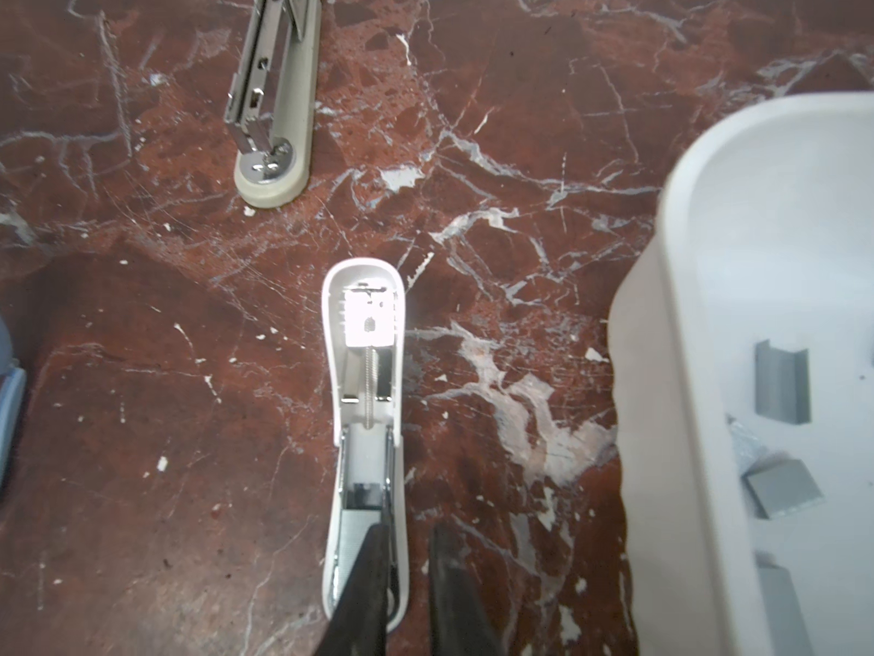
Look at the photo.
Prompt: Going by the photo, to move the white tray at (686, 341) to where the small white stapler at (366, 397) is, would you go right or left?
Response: left

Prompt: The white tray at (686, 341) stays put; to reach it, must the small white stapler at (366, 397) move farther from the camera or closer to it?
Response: closer

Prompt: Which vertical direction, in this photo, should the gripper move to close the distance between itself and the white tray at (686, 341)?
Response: up

